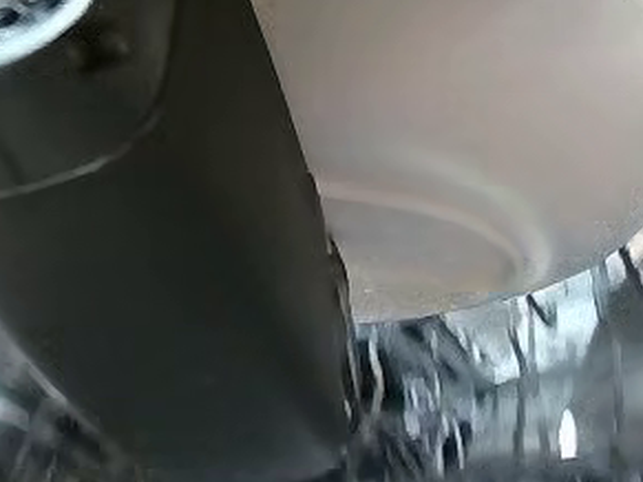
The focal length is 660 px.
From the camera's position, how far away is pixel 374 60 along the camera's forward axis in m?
0.083

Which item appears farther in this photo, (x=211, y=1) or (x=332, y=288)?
(x=332, y=288)

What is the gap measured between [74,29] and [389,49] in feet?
0.141

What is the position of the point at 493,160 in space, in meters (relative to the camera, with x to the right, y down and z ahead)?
(0.026, -0.012, 0.100)

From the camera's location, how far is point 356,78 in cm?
8.5

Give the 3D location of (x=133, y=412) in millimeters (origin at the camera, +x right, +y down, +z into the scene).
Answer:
(-21, 19, 80)

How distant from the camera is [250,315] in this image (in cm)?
7.3

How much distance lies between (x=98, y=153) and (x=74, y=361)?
0.027 meters

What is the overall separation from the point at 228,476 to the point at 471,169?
0.055m

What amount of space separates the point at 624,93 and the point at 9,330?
0.084 metres

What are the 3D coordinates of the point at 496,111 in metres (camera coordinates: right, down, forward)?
(0.025, -0.018, 0.092)

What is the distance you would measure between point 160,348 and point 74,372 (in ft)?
0.033

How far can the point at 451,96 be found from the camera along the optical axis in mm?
89

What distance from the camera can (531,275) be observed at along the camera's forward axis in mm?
125

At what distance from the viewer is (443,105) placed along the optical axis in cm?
9.0

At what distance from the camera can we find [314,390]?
87 millimetres

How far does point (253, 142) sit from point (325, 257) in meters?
0.026

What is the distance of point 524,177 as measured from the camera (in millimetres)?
104

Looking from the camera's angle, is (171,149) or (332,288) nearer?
(171,149)

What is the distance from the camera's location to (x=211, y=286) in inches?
2.73
